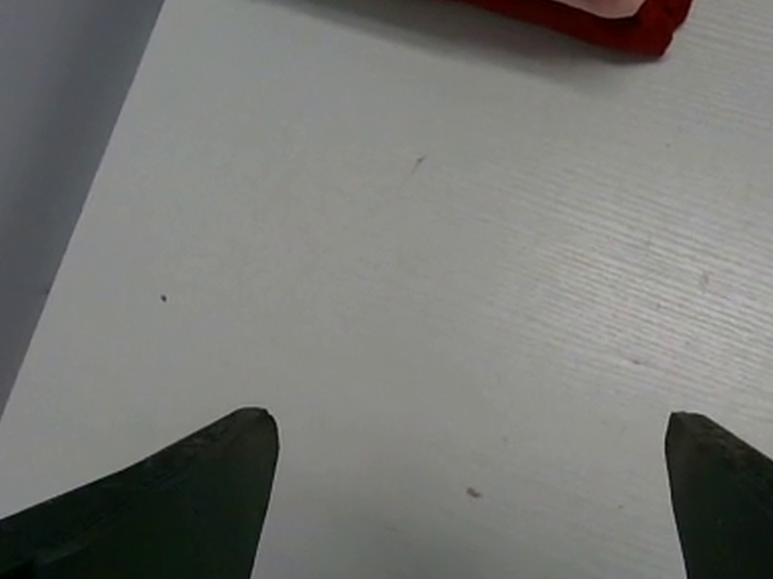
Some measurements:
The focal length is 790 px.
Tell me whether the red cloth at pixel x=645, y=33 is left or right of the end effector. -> Right.
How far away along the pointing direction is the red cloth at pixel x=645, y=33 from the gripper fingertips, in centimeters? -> Around 27 cm.
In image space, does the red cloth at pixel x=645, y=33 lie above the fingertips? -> Yes.
